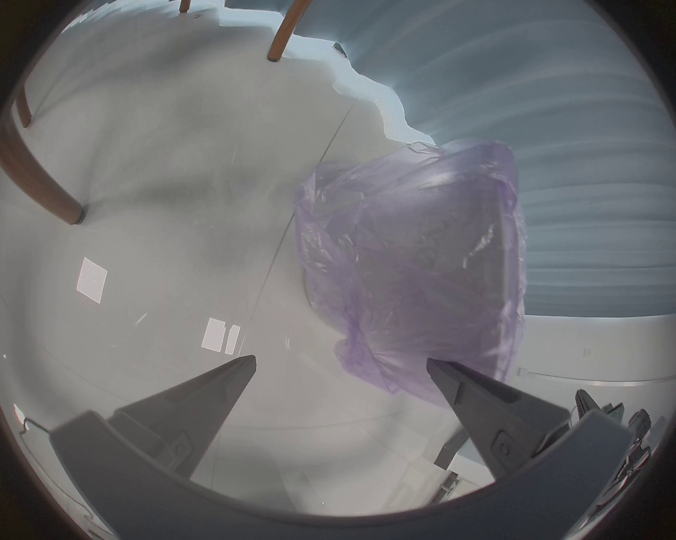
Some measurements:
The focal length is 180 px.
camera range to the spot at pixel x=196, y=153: 7.1 in.
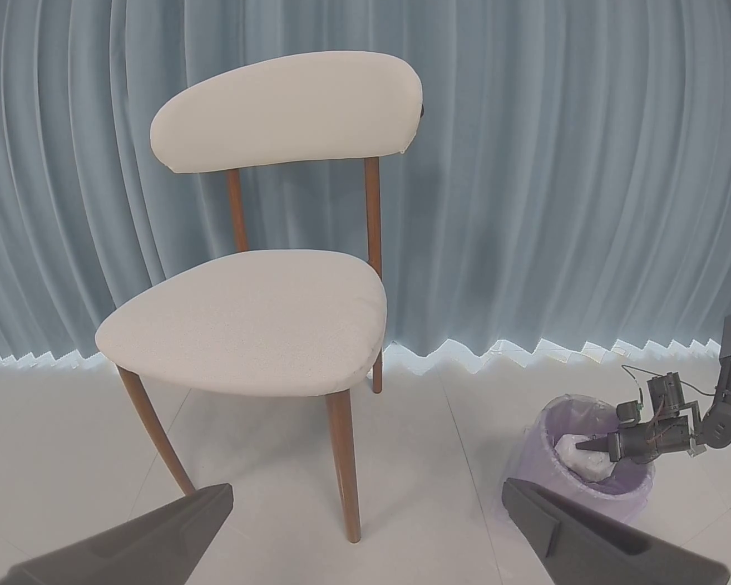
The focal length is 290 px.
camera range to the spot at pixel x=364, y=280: 16.9 in.
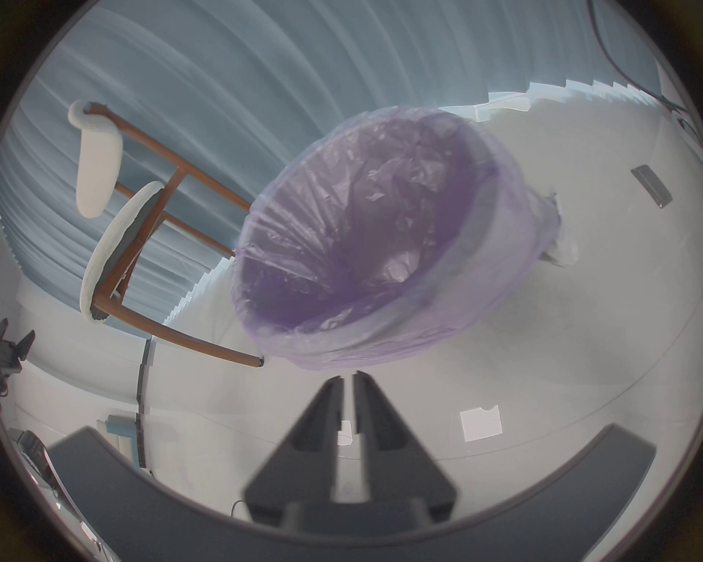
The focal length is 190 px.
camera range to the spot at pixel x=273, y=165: 22.9 in.
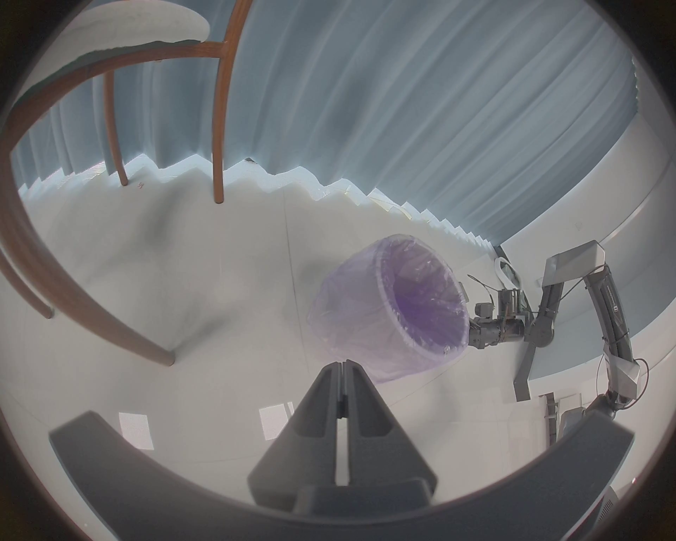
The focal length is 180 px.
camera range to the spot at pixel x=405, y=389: 17.2 in.
